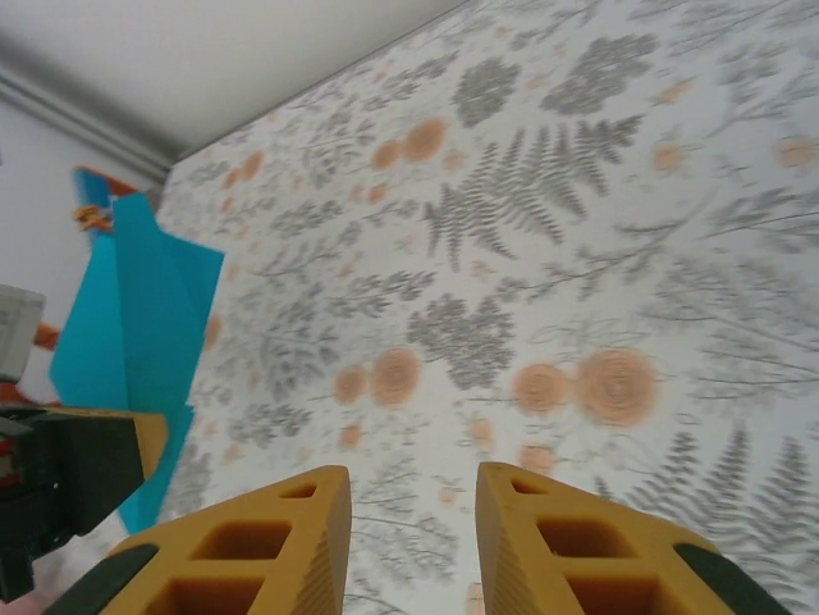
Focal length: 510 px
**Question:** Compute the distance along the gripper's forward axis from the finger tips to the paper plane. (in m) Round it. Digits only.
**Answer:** 0.19

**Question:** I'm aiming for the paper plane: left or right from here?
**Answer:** left

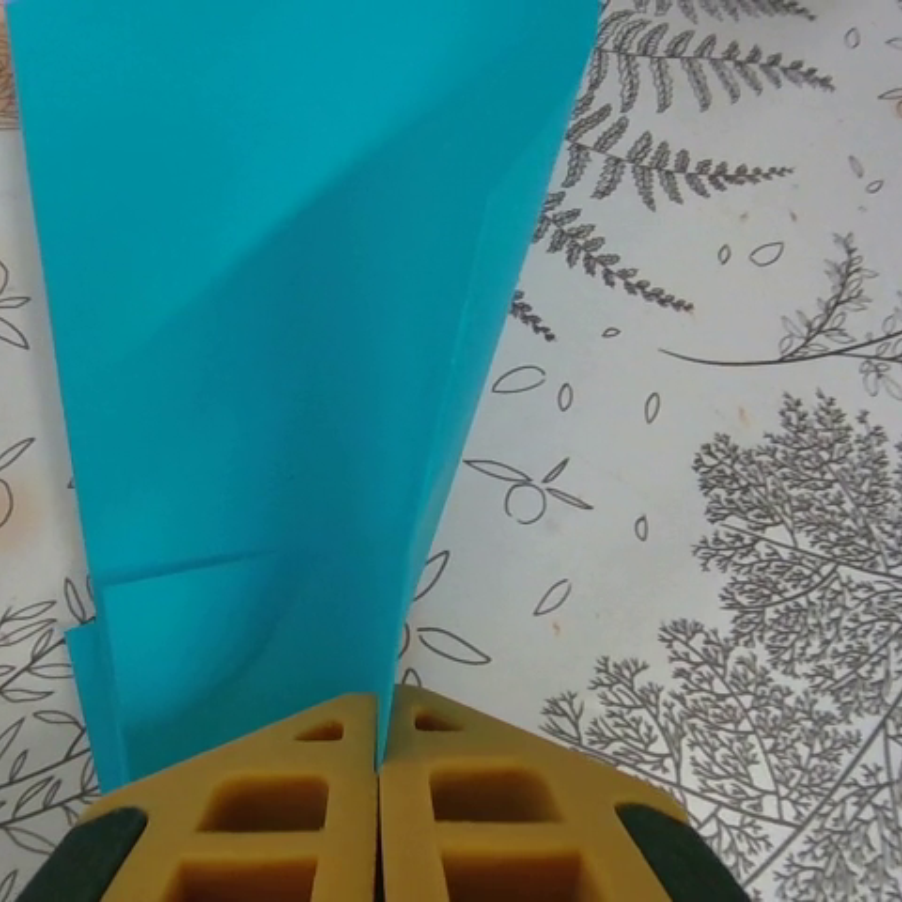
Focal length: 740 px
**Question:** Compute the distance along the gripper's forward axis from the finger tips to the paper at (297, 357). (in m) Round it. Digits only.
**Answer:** 0.04

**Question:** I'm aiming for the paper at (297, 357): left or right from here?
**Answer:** left

